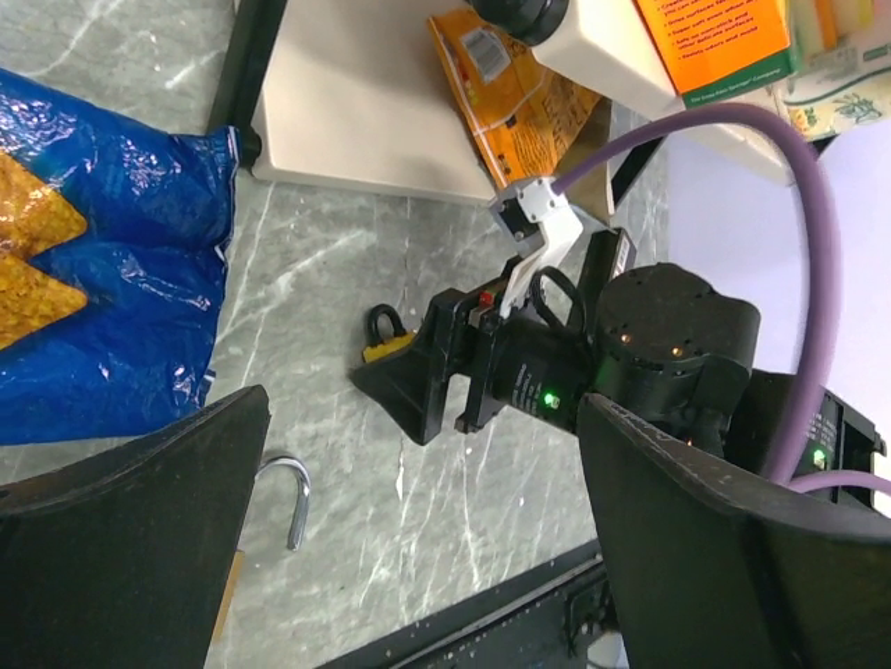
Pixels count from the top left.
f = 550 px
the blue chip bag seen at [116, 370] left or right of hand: left
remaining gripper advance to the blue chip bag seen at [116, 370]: 61 millimetres
